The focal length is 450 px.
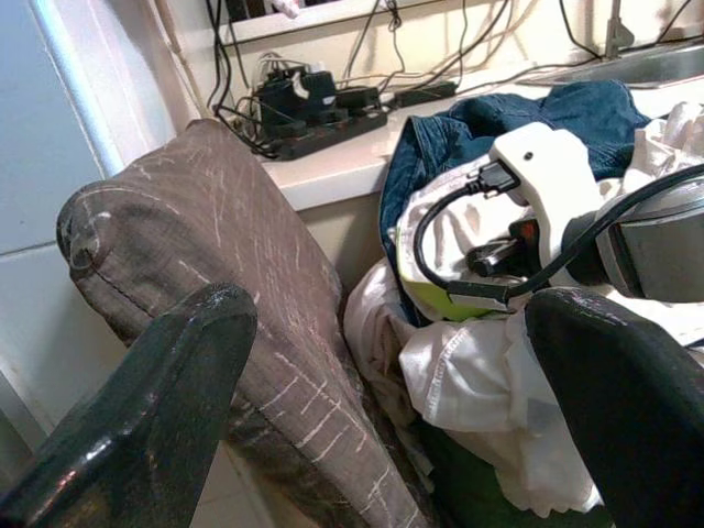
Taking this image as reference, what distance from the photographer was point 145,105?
1.333ft

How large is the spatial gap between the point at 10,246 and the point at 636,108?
2.148ft

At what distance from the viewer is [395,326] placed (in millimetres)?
422

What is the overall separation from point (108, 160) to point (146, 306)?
14.8 cm

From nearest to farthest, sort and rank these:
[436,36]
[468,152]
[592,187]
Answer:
[592,187] → [468,152] → [436,36]

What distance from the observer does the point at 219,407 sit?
3.29 inches

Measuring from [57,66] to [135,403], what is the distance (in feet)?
0.990

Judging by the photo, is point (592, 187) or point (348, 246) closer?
point (592, 187)

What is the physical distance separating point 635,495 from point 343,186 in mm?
536

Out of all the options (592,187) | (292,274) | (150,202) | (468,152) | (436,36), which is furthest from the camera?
(436,36)

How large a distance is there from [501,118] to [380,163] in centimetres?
15.8

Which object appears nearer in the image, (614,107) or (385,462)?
(385,462)

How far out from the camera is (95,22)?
1.061 feet

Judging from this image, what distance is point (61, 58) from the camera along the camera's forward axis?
27.5cm

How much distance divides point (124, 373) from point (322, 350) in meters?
0.269

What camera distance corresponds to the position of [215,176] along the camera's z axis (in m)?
0.354

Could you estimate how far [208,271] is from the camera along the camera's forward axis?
22.5 centimetres

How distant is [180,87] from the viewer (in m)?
0.548

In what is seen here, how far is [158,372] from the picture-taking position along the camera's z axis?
6.4 cm

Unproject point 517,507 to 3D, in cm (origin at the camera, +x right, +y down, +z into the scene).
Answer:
(14.0, 21.1, 38.7)

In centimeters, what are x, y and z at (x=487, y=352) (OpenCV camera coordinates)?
(8.7, 5.8, 29.6)

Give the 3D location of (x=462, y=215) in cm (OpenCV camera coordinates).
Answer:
(10.1, -4.7, 42.5)

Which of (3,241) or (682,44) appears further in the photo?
(682,44)
